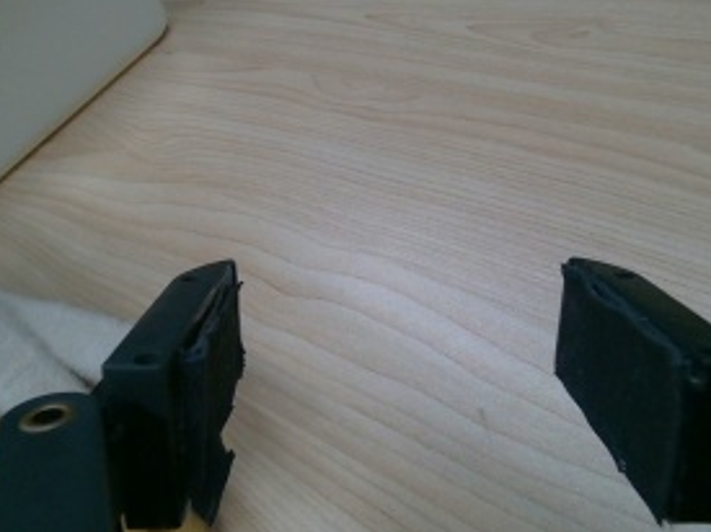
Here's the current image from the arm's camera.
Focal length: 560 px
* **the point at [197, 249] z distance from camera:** 268 mm.
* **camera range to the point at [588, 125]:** 239 mm.
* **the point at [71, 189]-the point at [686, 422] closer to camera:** The point at [686, 422].
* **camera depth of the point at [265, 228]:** 262 mm.
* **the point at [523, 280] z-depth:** 204 mm.
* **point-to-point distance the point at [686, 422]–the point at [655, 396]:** 6 mm.
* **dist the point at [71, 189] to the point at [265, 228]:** 153 mm.
